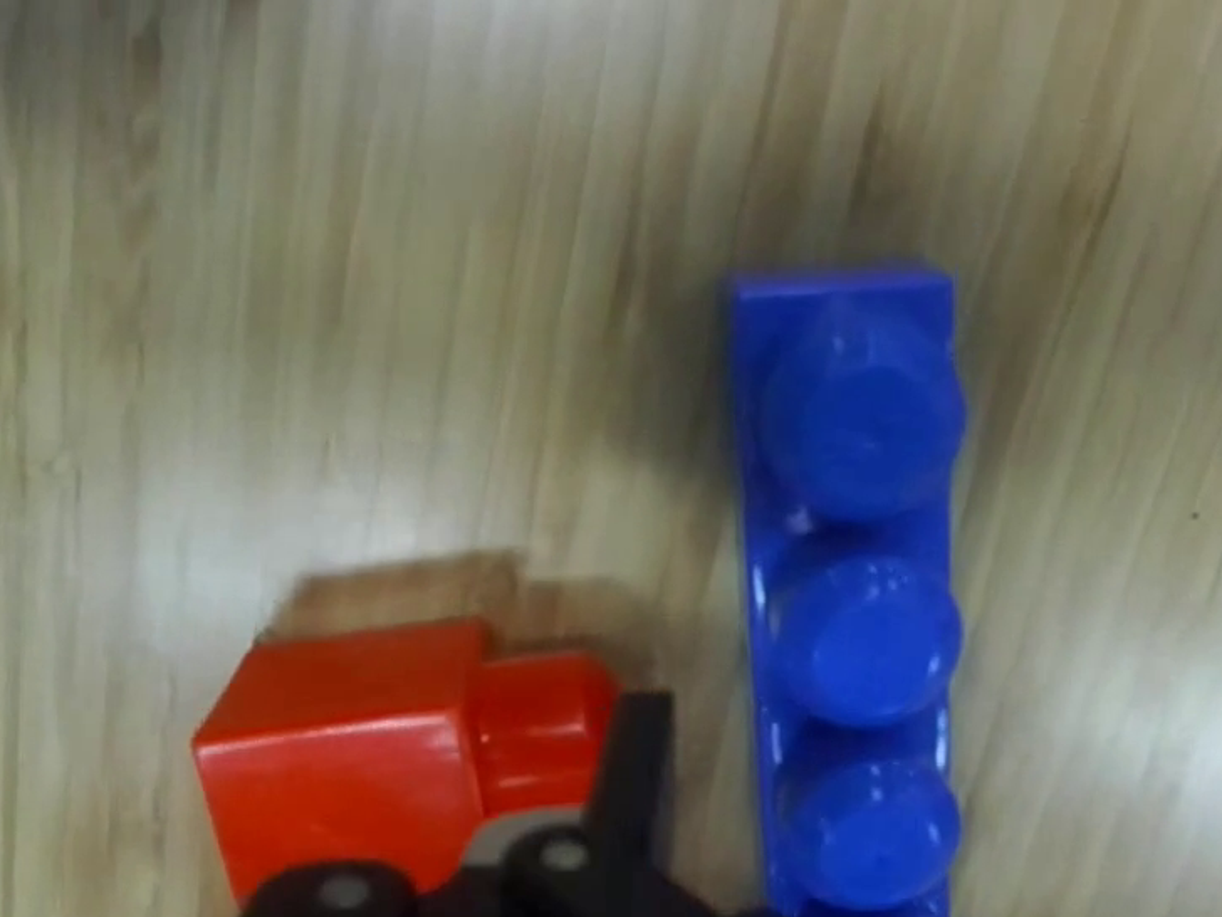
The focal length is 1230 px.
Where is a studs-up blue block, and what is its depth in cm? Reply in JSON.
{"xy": [850, 402], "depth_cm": 15.3}
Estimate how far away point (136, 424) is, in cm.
18.4
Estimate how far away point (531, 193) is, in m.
0.177
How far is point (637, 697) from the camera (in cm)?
15.0
